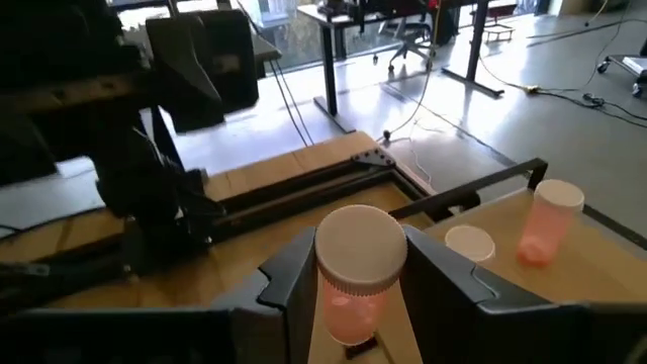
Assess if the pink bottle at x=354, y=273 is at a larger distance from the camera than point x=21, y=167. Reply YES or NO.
NO

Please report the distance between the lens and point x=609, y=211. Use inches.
63.0 in

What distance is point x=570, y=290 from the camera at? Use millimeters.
220 mm

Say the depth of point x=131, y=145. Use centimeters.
38.4 cm

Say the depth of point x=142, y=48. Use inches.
7.0 in

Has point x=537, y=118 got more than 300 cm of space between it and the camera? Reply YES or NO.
NO

